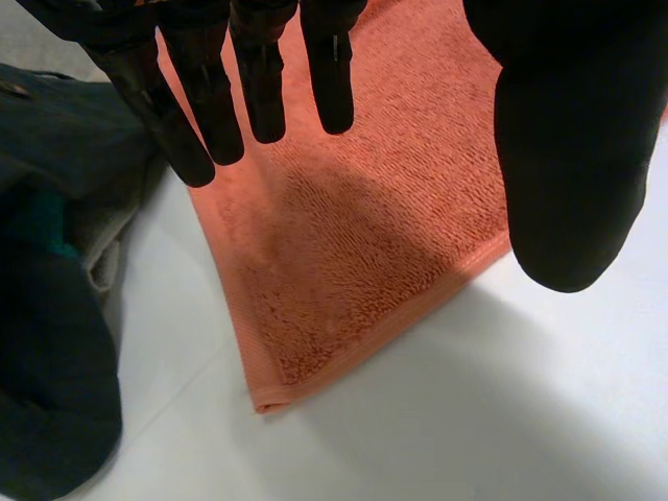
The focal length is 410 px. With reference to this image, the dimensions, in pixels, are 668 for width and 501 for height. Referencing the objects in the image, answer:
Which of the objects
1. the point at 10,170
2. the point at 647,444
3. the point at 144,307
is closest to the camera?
the point at 647,444

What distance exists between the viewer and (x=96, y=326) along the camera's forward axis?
222 millimetres

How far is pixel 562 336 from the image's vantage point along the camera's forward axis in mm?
150

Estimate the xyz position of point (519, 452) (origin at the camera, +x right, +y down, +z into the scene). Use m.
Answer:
(0.063, 0.068, 0.140)

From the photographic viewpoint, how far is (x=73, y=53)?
54.4cm

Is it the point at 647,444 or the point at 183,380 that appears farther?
the point at 183,380

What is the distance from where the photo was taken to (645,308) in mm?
144

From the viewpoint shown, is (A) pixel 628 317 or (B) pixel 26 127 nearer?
(A) pixel 628 317

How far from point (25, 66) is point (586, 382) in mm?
680

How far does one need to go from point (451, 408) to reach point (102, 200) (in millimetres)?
249

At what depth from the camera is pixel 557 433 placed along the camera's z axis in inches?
5.44

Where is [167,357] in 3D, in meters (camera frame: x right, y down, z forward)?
(-0.091, 0.057, 0.223)

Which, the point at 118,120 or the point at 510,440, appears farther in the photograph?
the point at 118,120

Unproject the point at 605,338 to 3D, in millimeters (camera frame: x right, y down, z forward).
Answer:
(97, 30, 145)

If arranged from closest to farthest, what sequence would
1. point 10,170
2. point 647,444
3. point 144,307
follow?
point 647,444, point 10,170, point 144,307

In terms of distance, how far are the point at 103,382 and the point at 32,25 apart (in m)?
0.523

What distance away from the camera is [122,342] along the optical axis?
0.238 m

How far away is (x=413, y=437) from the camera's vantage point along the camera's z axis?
0.156 m

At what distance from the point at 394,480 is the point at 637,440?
8.2 centimetres

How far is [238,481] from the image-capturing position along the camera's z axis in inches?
7.03

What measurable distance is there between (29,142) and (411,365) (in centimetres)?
21.9

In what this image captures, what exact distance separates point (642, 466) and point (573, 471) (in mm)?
20

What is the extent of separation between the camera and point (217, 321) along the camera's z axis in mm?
223
